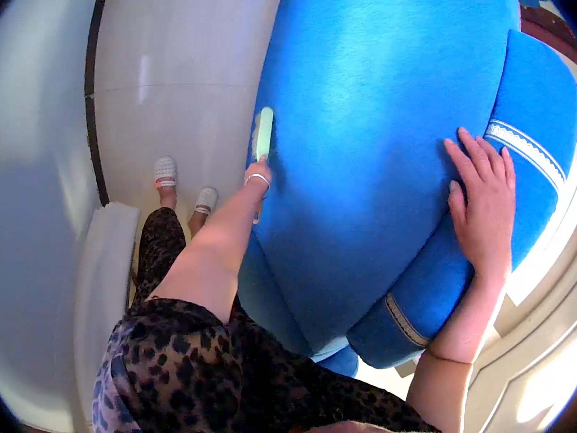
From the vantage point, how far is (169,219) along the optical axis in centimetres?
67.2

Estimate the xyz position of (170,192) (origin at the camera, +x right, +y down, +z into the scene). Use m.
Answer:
(-0.491, -0.093, 0.823)

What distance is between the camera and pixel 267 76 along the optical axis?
0.633m

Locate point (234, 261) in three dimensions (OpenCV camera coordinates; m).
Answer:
(-0.081, 0.069, 0.325)

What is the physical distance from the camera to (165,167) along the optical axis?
2.559ft

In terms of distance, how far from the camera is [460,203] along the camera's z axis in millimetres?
192

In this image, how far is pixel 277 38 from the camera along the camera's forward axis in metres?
0.551

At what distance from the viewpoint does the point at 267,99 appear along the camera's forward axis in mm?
660

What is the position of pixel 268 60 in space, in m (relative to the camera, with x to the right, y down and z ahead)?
(-0.066, -0.527, 0.615)

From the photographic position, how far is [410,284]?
0.311m

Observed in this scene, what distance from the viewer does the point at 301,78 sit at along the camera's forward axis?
485mm

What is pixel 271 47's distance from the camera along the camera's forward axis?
58.4 centimetres
